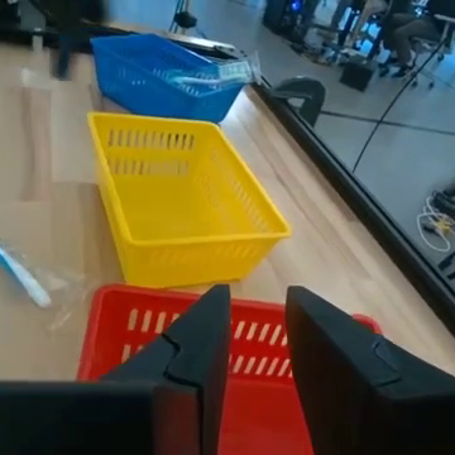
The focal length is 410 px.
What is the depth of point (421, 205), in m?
2.387
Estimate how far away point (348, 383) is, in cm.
6.7
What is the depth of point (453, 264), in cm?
194.9
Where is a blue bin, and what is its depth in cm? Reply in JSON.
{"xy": [132, 76], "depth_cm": 44.1}
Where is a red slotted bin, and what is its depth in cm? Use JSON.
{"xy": [263, 429], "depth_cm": 21.7}
